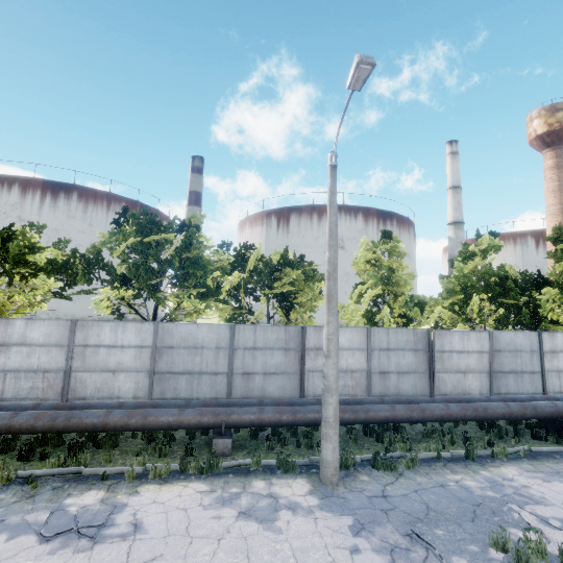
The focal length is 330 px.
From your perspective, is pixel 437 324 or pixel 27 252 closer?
pixel 27 252

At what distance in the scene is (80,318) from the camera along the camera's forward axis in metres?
73.3

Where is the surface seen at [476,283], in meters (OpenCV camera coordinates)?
(13.68, 0.09, 23.29)

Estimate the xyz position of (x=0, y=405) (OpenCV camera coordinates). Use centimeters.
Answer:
(-836, 366, 1023)

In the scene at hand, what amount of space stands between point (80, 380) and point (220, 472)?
6.66m

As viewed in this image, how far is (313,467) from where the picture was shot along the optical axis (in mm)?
9668

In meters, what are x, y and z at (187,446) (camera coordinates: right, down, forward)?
(-2.77, 4.84, 10.14)

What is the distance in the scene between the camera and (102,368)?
41.2 ft

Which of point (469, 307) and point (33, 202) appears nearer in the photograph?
point (469, 307)

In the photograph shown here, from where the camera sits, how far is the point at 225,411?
10392 mm

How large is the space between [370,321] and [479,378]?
5233mm

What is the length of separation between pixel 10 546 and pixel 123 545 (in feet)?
6.40

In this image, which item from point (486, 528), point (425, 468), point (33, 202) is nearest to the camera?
point (486, 528)

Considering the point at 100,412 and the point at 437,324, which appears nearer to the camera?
the point at 100,412

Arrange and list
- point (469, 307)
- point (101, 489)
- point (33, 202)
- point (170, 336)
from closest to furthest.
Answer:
1. point (101, 489)
2. point (170, 336)
3. point (469, 307)
4. point (33, 202)

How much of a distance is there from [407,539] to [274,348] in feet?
25.3

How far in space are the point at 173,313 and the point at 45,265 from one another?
922 centimetres

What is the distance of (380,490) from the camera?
854 centimetres

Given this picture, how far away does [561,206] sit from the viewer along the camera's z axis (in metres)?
57.3

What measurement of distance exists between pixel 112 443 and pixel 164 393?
258cm

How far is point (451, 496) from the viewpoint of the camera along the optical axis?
329 inches

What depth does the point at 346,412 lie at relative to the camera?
1097cm

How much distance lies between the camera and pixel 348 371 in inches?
559
